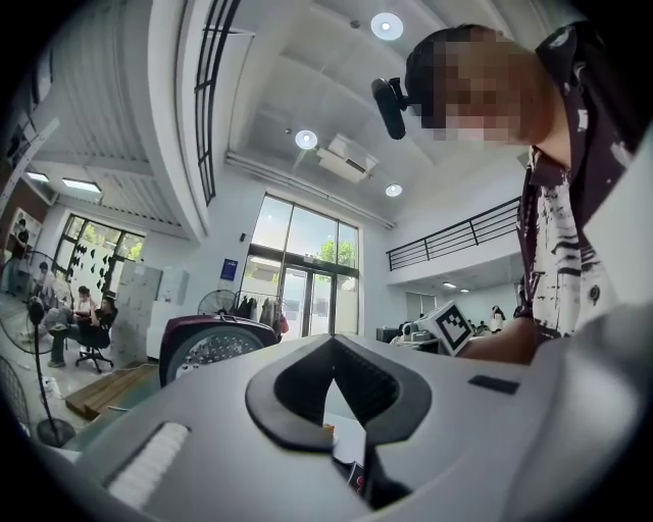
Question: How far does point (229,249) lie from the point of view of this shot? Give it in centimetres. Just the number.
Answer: 314

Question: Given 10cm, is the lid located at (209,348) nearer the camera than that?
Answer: No.

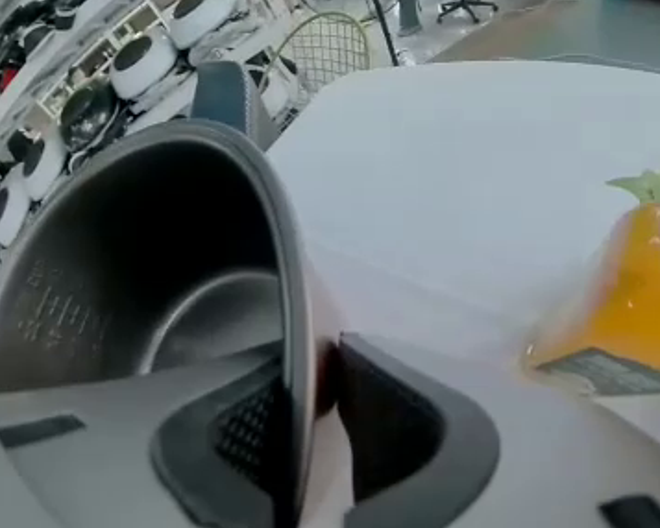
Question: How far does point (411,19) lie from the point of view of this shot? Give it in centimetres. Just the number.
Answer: 211

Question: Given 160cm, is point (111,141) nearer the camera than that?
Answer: Yes.

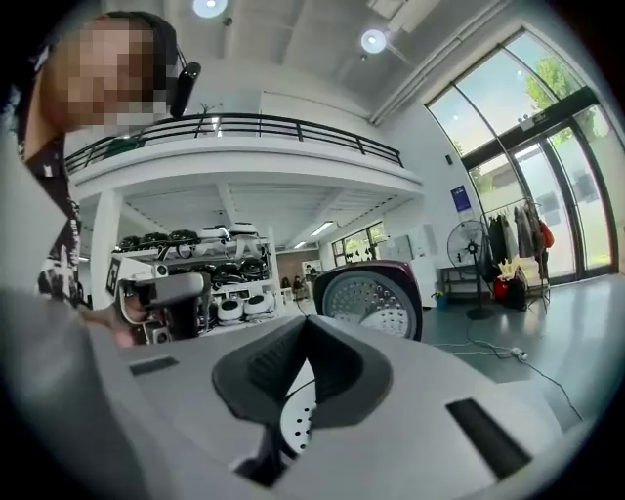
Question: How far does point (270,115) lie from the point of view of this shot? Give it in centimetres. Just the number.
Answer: 193

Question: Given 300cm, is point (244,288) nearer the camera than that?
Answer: Yes.

